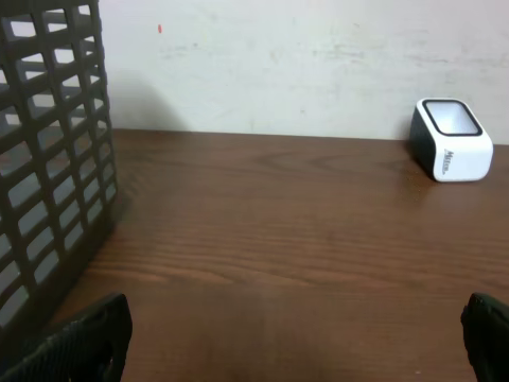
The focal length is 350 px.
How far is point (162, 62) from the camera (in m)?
0.542
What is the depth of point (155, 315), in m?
0.283
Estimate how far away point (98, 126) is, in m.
0.301
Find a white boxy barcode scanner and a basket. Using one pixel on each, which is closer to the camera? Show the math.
White boxy barcode scanner: at (451, 141), depth ≈ 45.9 cm
Basket: at (35, 184), depth ≈ 23.1 cm
Comparison: 23.1 < 45.9
Answer: basket
